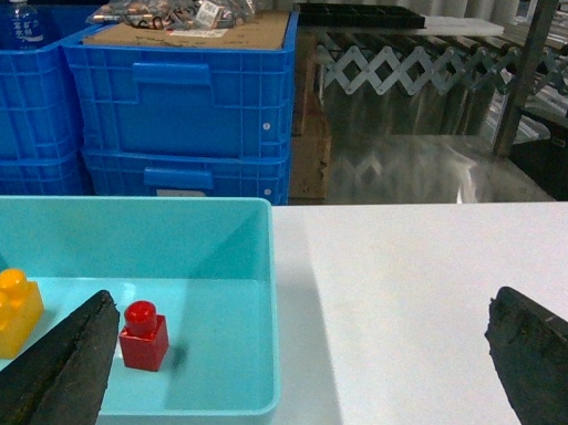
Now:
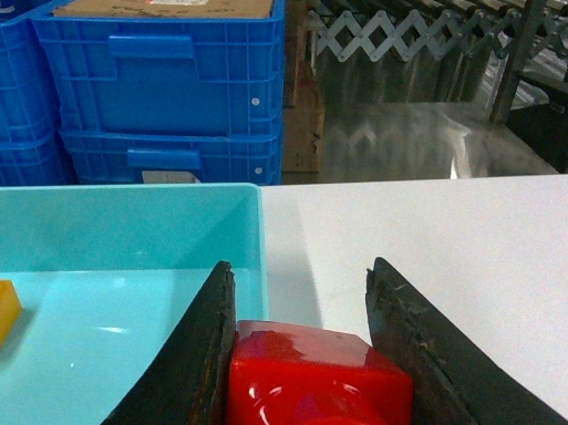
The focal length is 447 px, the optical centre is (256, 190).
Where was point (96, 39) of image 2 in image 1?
[121, 65]
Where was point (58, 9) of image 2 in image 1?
[87, 38]
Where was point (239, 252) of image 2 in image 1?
[249, 264]
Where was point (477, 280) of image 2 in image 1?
[475, 297]
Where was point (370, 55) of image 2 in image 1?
[376, 89]
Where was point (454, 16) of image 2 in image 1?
[458, 53]
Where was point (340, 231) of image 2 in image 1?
[344, 249]
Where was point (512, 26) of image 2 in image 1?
[513, 63]
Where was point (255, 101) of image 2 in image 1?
[266, 126]
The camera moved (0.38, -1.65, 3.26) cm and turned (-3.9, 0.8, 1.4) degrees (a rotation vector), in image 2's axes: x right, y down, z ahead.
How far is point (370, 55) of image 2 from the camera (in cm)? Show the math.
Same point in image 1: (376, 89)
Lens distortion: small
Corrected for the turn = (376, 89) rotated by (3.9, -0.8, -1.4) degrees = (369, 54)
Disparity in x = 369 - 370 = -1 px, too small to triangulate
Depth by eye ~ 148.3 cm
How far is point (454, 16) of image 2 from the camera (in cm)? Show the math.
Same point in image 1: (458, 53)
Lens distortion: small
Corrected for the turn = (458, 53) rotated by (3.9, -0.8, -1.4) degrees = (451, 15)
Disparity in x = 451 - 454 = -3 px, too small to triangulate
Depth by eye ~ 144.2 cm
